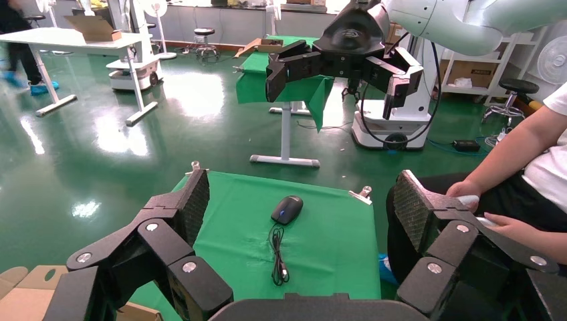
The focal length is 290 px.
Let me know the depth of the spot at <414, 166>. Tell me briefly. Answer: The spot at <414, 166> sits 276.7 centimetres from the camera.
